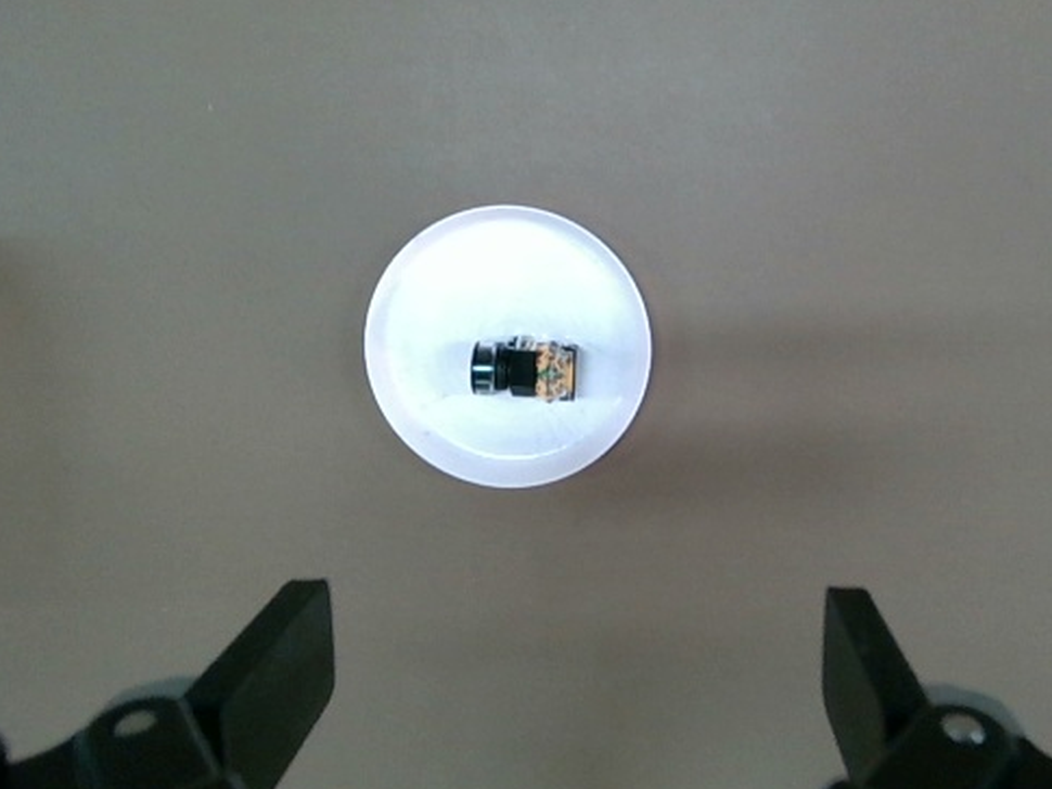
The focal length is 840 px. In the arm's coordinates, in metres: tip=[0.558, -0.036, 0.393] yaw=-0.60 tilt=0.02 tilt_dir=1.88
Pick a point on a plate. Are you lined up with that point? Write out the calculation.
Plate: at (497, 272)
Where the gripper would land: (628, 334)
Error right in the image ≈ -0.084 m
Error up in the image ≈ 0.041 m
Image right, in the arm's axes = (cos(yaw), sin(yaw)) = (cos(-0.60), sin(-0.60)) = (0.825, -0.565)
Image up, in the arm's axes = (-sin(yaw), cos(yaw)) = (0.565, 0.825)
Move = error right × image right + error up × image up = -0.084 × (0.825, -0.565) + 0.041 × (0.565, 0.825) = (-0.046, 0.081) m
Target = tip + move = (0.558, -0.036) + (-0.046, 0.081) = (0.512, 0.045) m
Length of the move = √((-0.046)² + 0.081²) = 0.093 m
Lined up (within 0.02 m)? 0.093 ≥ 0.02, so no
